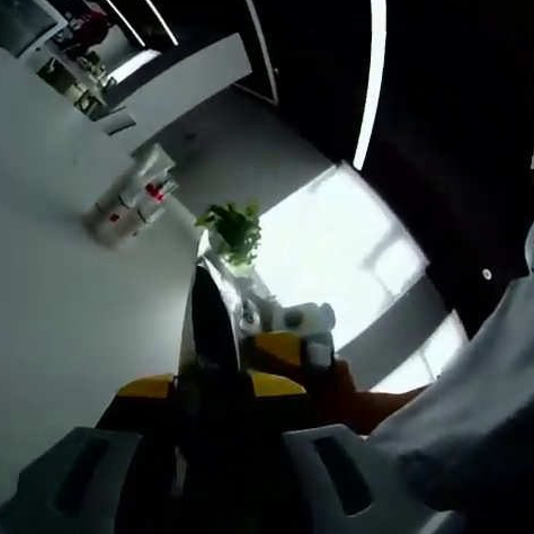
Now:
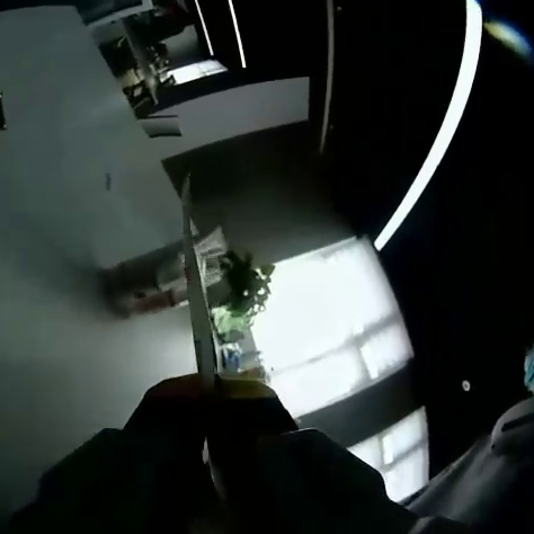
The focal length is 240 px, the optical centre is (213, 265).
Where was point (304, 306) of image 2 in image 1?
[307, 244]
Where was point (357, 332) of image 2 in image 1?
[366, 255]
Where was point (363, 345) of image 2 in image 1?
[375, 265]
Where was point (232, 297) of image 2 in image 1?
[227, 247]
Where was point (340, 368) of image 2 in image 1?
[360, 294]
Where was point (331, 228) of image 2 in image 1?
[310, 162]
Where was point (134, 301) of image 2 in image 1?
[111, 225]
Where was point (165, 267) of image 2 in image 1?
[127, 188]
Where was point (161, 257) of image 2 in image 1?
[122, 183]
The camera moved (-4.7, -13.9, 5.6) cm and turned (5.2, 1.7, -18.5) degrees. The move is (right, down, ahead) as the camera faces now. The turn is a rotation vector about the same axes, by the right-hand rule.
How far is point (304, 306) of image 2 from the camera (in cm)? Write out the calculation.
In image 1: (307, 244)
Lens distortion: too large to triangulate
Estimated depth ≈ 251.4 cm
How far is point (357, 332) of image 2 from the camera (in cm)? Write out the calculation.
In image 1: (366, 255)
Lens distortion: too large to triangulate
Estimated depth ≈ 226.2 cm
